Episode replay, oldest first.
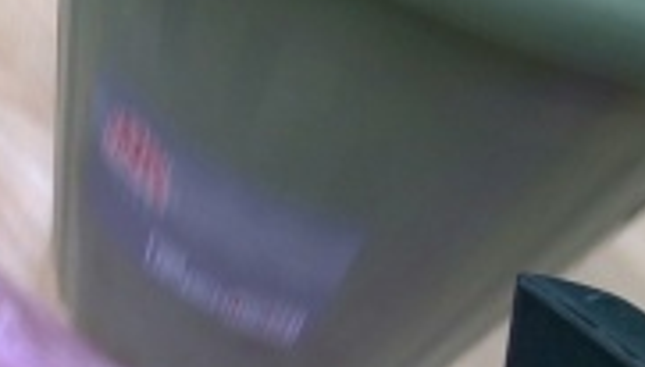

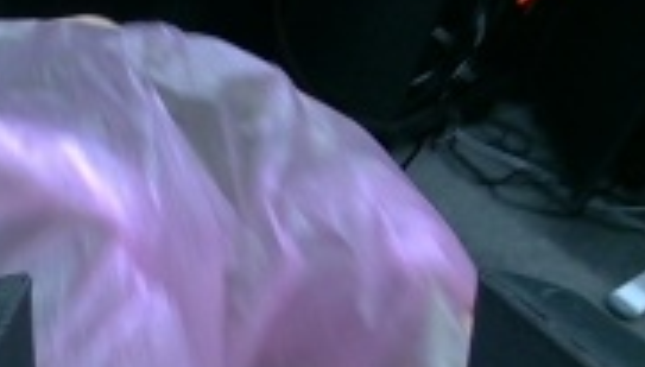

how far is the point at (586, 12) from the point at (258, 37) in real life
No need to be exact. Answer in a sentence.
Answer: That's roughly 72 centimetres.
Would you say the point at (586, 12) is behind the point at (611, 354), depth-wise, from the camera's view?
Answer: Yes
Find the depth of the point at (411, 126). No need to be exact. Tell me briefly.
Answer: Somewhere near 192 centimetres.
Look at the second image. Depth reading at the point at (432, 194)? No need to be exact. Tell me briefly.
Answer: About 183 centimetres.
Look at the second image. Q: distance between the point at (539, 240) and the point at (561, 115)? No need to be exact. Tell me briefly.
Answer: 30 centimetres or so.
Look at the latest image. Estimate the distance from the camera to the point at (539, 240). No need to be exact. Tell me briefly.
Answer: Close to 180 centimetres.
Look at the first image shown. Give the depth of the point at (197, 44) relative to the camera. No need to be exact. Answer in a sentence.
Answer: That's 16 centimetres.
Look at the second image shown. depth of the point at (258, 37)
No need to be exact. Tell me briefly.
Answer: Around 176 centimetres.
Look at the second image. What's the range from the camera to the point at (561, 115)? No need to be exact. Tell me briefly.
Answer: Estimated at 189 centimetres.
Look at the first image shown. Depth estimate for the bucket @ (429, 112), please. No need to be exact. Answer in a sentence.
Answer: It's 16 centimetres away.
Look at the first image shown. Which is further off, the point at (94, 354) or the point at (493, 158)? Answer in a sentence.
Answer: The point at (94, 354) is the farther one.
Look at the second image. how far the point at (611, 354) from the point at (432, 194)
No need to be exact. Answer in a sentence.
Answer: It's about 176 centimetres.
